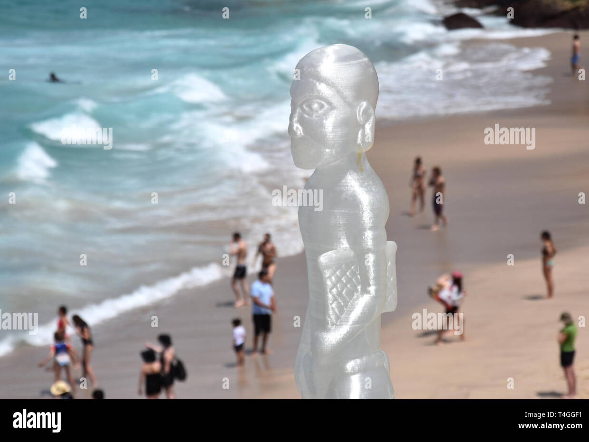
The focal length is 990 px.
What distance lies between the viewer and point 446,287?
14.7 meters

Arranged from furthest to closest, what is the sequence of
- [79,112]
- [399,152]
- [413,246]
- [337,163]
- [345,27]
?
[345,27] → [79,112] → [399,152] → [413,246] → [337,163]

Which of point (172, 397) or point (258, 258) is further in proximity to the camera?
point (258, 258)

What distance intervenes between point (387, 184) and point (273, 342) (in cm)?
972

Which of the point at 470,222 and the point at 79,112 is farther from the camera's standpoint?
the point at 79,112

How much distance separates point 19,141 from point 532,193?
19131mm

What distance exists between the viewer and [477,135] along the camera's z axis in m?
29.0

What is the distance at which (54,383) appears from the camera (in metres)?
14.7

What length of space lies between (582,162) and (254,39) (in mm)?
37479

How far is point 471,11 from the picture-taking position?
5894cm

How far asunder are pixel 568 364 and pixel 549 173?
1302 centimetres

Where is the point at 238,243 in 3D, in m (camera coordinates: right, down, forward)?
(-0.98, 0.39, 17.21)

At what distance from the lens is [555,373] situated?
43.2 ft

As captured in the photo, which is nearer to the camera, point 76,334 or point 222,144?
point 76,334

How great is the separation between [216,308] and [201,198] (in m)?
7.83

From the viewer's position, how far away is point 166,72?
48957 mm

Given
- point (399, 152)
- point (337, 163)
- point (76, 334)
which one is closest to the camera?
point (337, 163)

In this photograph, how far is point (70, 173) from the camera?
30.1 m

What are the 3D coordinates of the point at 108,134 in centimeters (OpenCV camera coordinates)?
(-687, -322, 3680)

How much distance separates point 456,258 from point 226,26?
49.2m

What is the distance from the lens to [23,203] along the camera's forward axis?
26710mm

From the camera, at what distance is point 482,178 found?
2461cm

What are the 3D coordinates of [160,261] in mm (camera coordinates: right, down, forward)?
(-2726, 831, 20243)
